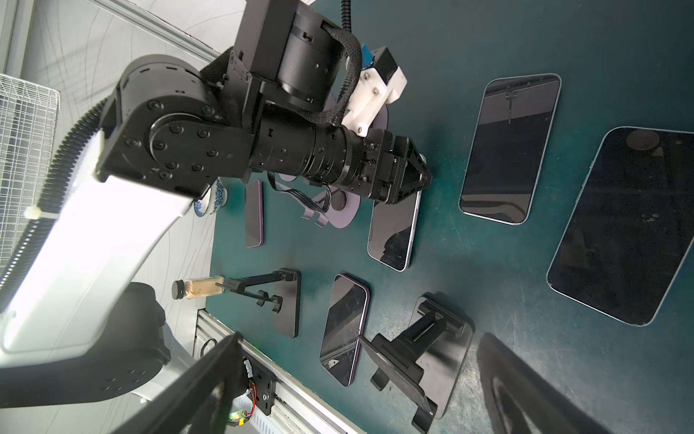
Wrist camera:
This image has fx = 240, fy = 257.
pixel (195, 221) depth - 28.7 inches
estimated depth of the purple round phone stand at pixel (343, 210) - 16.4 inches
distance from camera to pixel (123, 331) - 9.6 inches
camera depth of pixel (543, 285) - 9.5 inches
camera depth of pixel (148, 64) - 6.2 inches
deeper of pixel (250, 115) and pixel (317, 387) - Pixel (317, 387)
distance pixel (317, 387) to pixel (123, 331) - 11.6 inches
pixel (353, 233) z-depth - 15.8 inches
